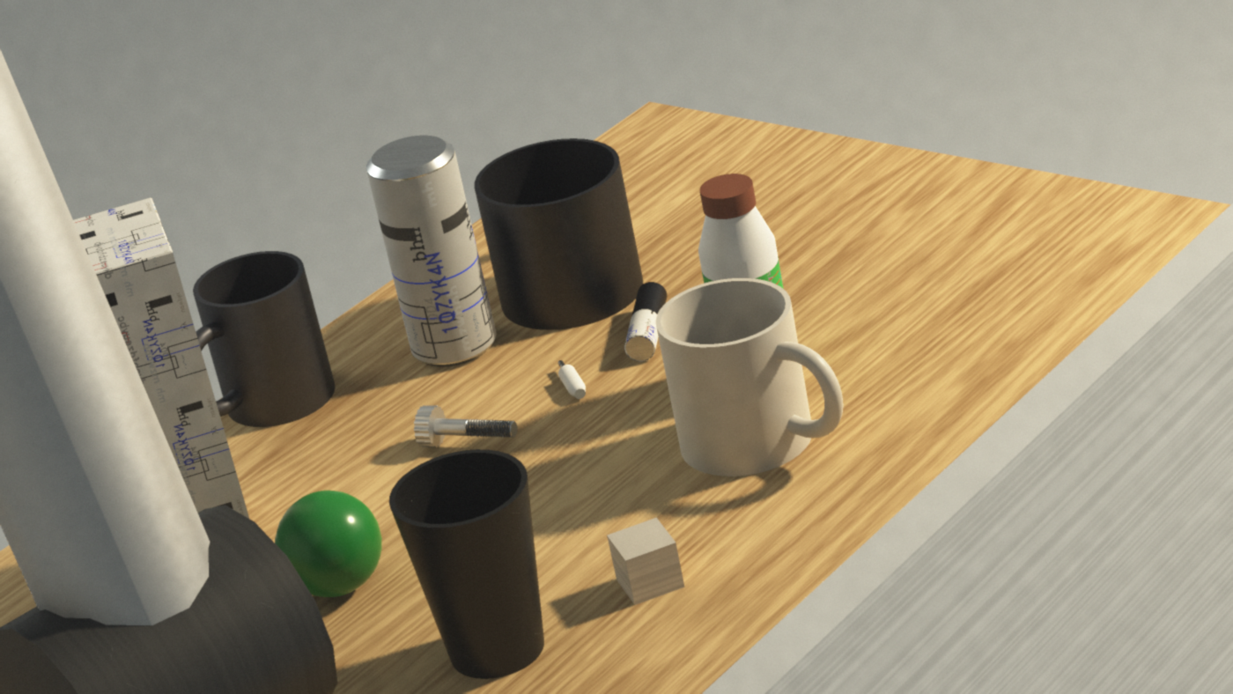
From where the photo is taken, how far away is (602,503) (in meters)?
1.538

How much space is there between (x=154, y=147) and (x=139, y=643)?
2770 mm

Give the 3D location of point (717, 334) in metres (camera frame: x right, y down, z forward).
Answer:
(0.056, -0.007, 1.574)

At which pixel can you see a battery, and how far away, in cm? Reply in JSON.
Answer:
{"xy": [645, 321], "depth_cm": 167.0}

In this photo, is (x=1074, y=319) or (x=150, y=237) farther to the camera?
(x=1074, y=319)

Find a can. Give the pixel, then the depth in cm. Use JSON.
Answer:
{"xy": [431, 250], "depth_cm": 165.9}

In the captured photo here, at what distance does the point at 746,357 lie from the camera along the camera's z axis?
4.927 feet

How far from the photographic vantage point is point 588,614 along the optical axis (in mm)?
1448

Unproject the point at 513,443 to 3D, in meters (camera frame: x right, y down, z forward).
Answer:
(-0.059, 0.055, 1.610)

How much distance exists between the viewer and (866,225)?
5.792 feet

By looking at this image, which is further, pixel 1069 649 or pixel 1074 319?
pixel 1074 319

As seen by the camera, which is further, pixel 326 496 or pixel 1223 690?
pixel 326 496

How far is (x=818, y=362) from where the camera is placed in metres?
1.495

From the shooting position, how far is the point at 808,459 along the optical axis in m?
1.540

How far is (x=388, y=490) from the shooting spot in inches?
62.58

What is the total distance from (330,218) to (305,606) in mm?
2395

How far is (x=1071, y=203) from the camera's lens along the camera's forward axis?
5.713 feet

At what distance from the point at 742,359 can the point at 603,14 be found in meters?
2.603

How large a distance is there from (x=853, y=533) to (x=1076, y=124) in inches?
82.48
